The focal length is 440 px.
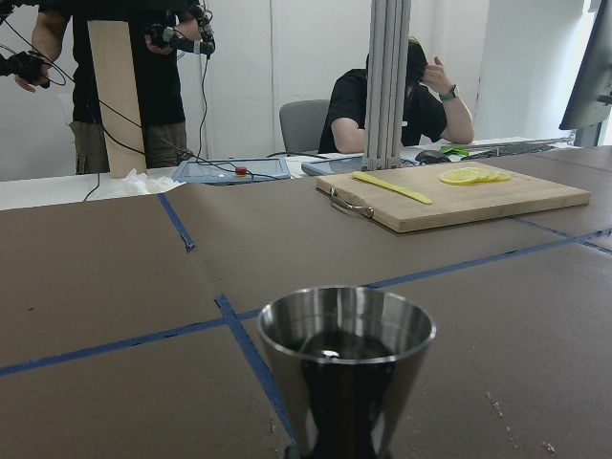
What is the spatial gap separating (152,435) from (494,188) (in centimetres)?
57.3

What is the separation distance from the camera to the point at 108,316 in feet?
1.161

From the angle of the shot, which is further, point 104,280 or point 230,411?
point 104,280

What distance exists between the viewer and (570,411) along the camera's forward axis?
0.254 meters

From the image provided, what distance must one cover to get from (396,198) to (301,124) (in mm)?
1632

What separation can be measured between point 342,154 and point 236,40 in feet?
4.414

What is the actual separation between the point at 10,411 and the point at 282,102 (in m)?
2.637

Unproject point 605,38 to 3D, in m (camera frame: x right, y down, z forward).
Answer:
(0.746, -0.483, 1.100)

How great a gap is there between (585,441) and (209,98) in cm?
255.6

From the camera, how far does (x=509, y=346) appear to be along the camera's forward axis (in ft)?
1.031

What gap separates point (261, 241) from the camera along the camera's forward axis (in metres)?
0.504

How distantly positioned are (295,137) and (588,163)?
1420 mm

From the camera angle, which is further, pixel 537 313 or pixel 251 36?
pixel 251 36

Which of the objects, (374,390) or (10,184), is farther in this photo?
(10,184)

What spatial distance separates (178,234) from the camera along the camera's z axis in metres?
0.524

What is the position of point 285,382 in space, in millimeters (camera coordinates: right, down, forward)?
(-9, 61, 180)

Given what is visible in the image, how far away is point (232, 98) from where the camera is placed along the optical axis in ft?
8.494

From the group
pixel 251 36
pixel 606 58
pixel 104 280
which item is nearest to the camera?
pixel 104 280

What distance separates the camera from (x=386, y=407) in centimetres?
17.4

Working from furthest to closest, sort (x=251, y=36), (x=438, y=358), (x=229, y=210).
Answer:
1. (x=251, y=36)
2. (x=229, y=210)
3. (x=438, y=358)

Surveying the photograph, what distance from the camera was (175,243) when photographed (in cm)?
49.8

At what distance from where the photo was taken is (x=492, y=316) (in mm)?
352

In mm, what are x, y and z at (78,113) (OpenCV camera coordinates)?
(-760, -397, 1483)
